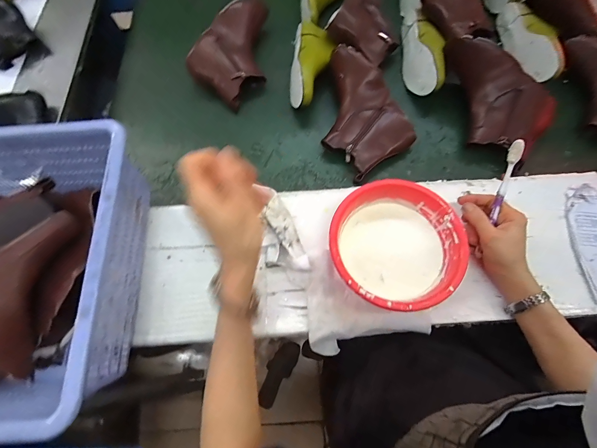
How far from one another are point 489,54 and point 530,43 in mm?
162

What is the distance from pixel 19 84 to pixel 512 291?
106.9 cm

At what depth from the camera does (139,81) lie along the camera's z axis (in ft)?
2.431

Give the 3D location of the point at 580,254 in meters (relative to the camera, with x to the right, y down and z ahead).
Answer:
(0.462, 0.049, 0.470)

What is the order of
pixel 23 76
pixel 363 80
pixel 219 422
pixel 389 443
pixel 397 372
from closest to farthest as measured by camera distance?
pixel 219 422, pixel 389 443, pixel 397 372, pixel 363 80, pixel 23 76

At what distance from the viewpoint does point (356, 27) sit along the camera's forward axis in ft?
2.031

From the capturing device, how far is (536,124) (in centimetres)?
55.9

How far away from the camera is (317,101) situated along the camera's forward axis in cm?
62.2

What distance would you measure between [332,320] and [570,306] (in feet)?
1.195

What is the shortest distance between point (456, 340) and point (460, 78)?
1.758 feet

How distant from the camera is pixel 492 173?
55.1 centimetres

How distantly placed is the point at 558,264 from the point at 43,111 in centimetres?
101.9

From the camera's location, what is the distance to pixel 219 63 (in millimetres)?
642

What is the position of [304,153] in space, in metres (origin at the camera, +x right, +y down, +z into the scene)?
(0.013, -0.146, 0.596)

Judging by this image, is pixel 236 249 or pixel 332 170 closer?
pixel 236 249

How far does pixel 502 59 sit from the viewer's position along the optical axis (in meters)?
0.555

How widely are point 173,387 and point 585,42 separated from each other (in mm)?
1383

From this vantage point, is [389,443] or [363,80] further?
[363,80]

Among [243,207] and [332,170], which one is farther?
[332,170]

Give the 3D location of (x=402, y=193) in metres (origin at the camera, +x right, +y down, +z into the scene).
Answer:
(0.164, -0.049, 0.454)

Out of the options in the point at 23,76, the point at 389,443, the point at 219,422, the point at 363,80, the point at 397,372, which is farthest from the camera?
the point at 23,76

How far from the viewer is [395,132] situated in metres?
0.566

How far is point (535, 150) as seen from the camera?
1.862ft
